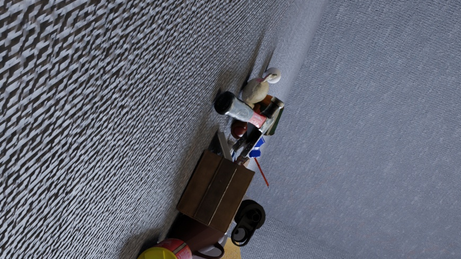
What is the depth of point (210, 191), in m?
0.832
